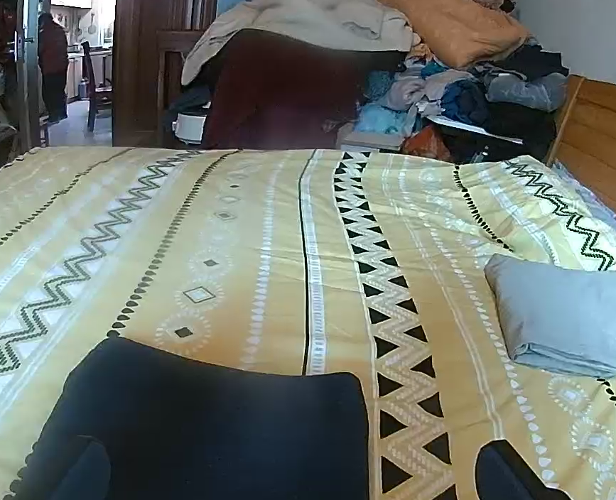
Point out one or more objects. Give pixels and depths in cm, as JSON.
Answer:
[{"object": "folded grey garment", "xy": [568, 327], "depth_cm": 65.3}]

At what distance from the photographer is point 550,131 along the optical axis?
149.5 cm

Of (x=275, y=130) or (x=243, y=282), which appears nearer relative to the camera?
(x=243, y=282)

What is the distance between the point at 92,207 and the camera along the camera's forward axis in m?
0.91

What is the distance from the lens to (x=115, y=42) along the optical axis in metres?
1.95

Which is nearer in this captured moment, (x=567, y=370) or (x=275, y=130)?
(x=567, y=370)

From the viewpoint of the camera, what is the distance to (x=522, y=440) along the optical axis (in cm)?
46.9

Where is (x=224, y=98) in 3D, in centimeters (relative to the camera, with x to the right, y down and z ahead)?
(-32.8, -61.8, 167.3)

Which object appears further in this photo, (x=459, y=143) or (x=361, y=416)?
(x=459, y=143)

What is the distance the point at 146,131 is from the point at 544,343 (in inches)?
81.74

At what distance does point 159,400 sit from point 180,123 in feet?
5.32

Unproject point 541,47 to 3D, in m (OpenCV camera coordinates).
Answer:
(1.013, -0.930, 1.592)

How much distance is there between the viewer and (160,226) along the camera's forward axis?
0.86 metres

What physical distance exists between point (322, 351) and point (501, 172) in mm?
1021

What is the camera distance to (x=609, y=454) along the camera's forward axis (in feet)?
1.43

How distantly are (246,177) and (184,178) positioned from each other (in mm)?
173

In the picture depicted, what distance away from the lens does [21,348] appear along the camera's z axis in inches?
19.22

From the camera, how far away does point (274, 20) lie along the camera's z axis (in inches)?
63.57
